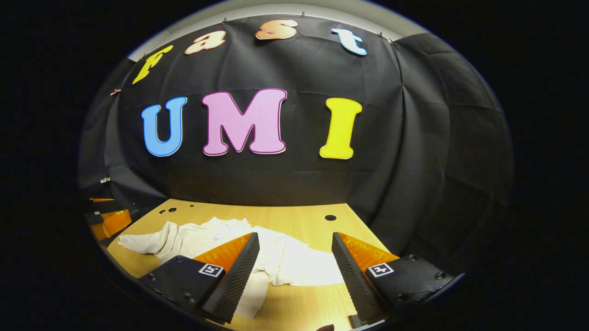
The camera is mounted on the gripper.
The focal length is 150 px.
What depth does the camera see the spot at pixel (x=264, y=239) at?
Roughly 46.0 centimetres.

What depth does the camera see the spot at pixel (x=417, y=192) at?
Roughly 53.1 centimetres.

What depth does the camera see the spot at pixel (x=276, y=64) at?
Roughly 46.8 centimetres.

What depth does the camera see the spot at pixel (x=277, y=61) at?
Roughly 46.4 centimetres.

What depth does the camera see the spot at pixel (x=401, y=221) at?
Roughly 56.8 centimetres.

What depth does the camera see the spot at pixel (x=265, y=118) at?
Roughly 54.2 centimetres.

